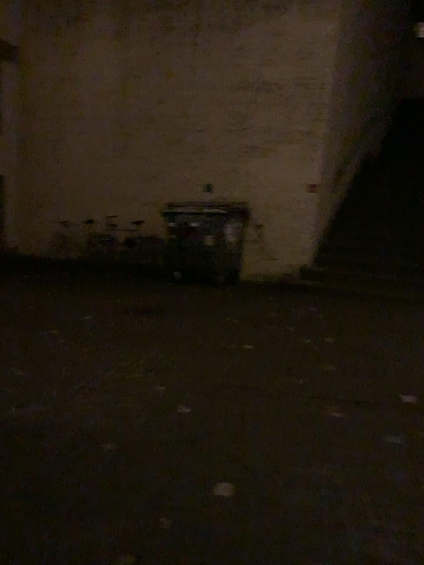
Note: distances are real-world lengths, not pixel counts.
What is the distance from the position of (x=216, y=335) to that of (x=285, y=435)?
6.81 feet

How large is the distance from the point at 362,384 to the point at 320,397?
0.48m

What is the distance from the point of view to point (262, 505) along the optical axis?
7.16 feet

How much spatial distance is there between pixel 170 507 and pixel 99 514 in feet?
1.03

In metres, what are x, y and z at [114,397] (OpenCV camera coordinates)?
(-0.69, 0.87, 3.36)

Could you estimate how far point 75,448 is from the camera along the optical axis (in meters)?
2.62

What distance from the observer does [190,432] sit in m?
2.87

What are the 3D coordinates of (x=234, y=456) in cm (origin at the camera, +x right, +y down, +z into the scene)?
(13, 100, 261)

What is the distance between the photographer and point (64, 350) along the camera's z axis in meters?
4.28

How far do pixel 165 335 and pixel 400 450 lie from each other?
8.73ft

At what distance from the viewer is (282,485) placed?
235 centimetres

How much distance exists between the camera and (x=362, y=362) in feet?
14.0

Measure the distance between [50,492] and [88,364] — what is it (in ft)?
6.00

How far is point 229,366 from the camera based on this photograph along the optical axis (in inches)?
162

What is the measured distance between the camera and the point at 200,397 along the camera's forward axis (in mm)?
3449

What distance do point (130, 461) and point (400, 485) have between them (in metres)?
1.41

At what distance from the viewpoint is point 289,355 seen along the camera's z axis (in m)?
4.41

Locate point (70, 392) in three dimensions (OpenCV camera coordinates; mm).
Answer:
(-1017, 844, 3395)
